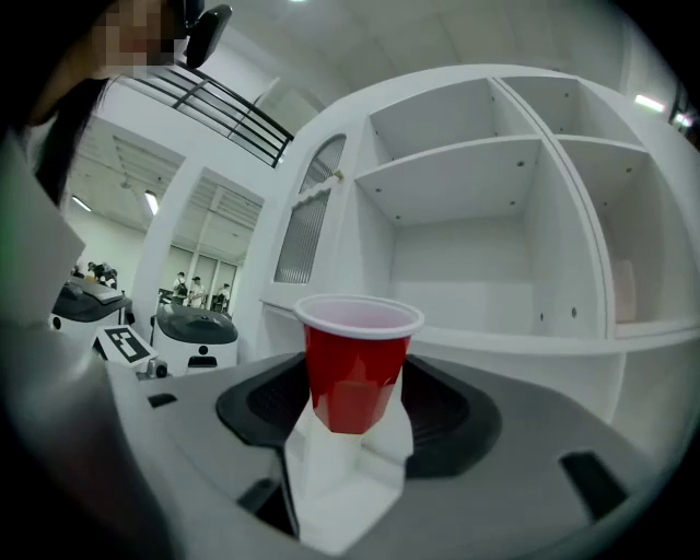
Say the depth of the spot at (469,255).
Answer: Its depth is about 0.382 m.
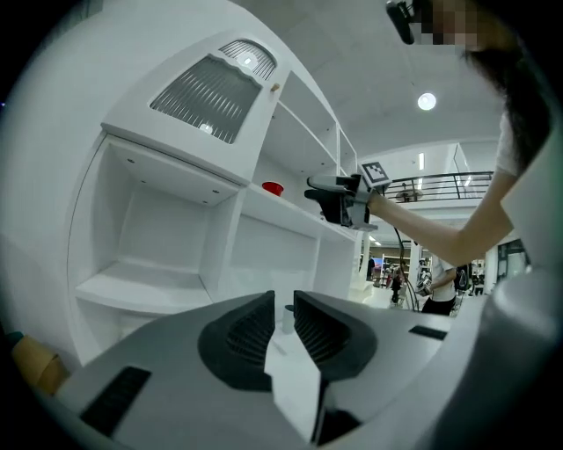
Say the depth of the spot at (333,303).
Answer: Its depth is about 0.080 m.
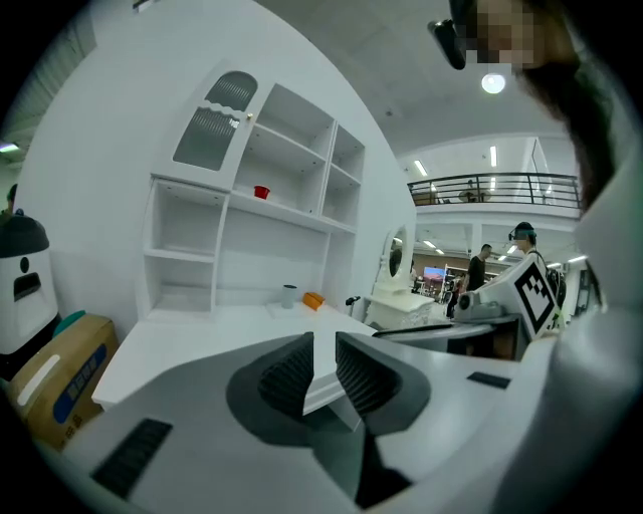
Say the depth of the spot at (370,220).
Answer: Its depth is about 1.339 m.
